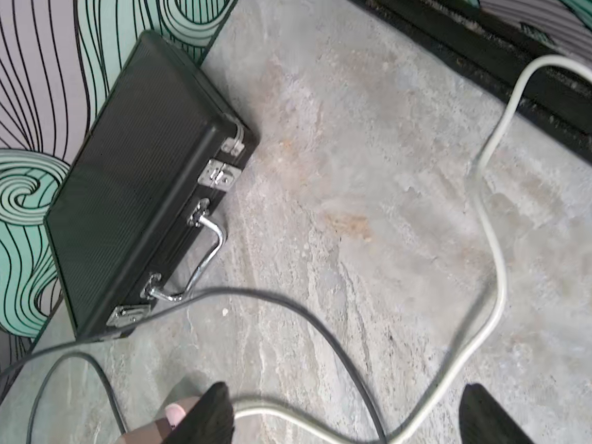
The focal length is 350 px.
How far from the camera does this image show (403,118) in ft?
0.979

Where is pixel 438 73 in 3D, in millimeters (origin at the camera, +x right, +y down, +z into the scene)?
(125, -121, 284)

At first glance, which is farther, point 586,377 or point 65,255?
point 65,255

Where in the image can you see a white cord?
[495,244]

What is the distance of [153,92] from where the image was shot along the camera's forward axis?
1.356 ft

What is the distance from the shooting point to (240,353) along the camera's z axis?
0.379m

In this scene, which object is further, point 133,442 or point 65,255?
point 65,255

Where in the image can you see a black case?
[137,185]

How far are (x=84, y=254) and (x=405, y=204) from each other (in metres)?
0.391

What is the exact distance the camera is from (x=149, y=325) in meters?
0.476

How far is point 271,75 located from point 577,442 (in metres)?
0.402

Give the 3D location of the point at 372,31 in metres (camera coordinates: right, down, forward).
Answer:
(0.077, -0.176, 0.329)

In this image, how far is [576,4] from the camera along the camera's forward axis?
193mm

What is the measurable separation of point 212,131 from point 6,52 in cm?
25.0

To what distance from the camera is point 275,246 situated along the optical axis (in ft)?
1.205

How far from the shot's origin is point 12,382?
0.717 meters

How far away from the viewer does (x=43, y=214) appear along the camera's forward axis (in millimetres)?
556

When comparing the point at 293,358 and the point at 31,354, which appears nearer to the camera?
the point at 293,358

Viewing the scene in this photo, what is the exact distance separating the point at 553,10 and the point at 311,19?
0.236 meters
